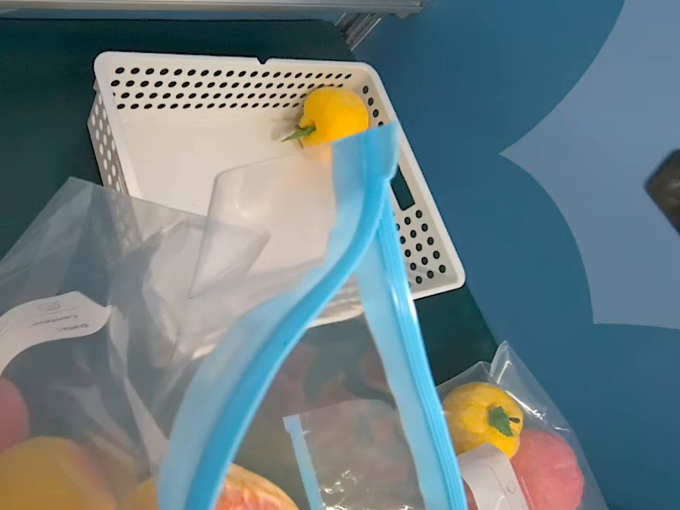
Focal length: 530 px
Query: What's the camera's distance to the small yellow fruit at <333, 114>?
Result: 57.6 cm
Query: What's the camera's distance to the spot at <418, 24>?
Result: 72.6 cm
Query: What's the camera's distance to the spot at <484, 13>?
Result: 66.9 cm
